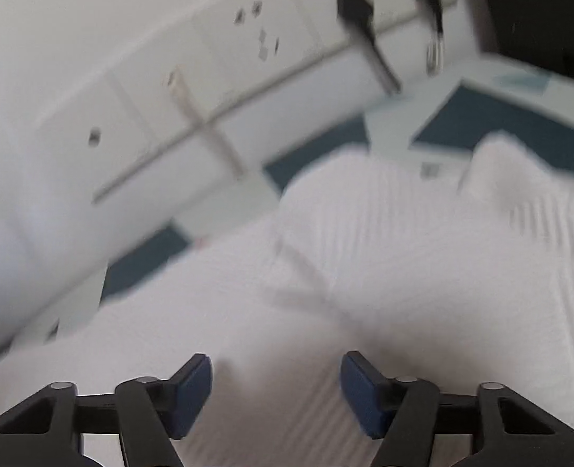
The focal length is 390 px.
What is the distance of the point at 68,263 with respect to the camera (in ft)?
1.27

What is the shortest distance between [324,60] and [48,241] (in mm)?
333

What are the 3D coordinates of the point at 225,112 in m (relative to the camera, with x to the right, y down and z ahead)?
(-0.056, -0.113, 0.354)

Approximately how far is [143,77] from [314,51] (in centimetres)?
15.7

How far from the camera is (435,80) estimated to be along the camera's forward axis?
14.24 inches

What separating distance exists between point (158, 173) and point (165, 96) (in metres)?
0.07

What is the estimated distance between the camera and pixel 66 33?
27.9cm

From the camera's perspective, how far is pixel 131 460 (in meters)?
0.06

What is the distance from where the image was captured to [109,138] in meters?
0.34

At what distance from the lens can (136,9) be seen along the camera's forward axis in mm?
289

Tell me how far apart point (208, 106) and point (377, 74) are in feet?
0.55

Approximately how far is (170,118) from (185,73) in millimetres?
45

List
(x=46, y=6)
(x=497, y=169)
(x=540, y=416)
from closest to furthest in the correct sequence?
(x=540, y=416), (x=497, y=169), (x=46, y=6)

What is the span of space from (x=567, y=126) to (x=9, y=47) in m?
0.47

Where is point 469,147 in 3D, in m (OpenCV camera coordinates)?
(0.133, -0.064, 0.264)

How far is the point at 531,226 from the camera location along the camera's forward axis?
0.525 ft

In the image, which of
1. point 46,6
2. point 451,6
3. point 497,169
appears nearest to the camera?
point 497,169

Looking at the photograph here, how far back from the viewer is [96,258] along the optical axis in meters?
0.39

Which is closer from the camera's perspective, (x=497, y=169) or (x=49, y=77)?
(x=497, y=169)

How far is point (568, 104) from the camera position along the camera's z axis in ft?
0.83

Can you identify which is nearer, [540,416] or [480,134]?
[540,416]

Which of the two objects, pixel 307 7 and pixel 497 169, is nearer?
pixel 497 169

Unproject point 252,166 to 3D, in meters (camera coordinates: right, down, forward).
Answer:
(-0.033, -0.065, 0.385)
